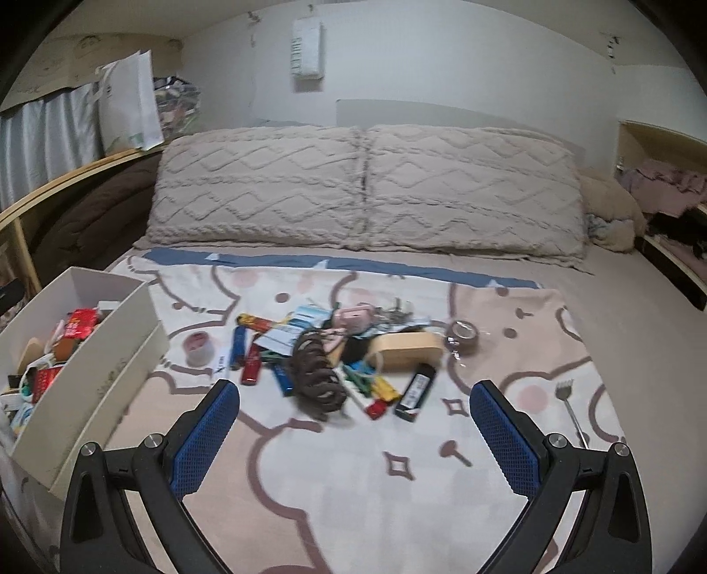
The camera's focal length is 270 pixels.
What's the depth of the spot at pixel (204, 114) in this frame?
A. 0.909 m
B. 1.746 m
A
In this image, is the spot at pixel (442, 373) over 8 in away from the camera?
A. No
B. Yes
B
